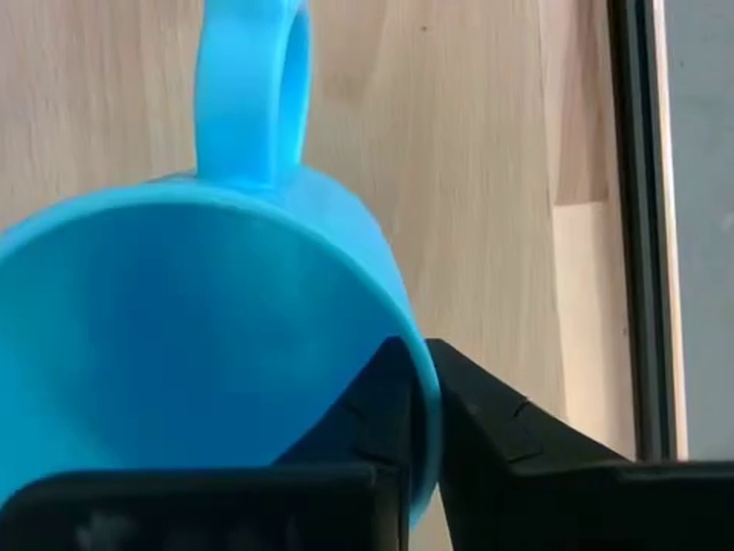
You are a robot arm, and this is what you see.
* **camera-to-handle near (x=254, y=77) distance:** 0.092 m
* **3D dist the spot at pixel (x=34, y=143) to the spot at pixel (x=685, y=92):** 1.514 m
* **range to the spot at pixel (x=51, y=334):** 0.104 m
* **the spot at pixel (x=34, y=143) distance from viewpoint:** 0.299 m
* **the spot at pixel (x=502, y=45) range from camera:** 0.321 m
* **the spot at pixel (x=350, y=75) range from camera:** 0.314 m
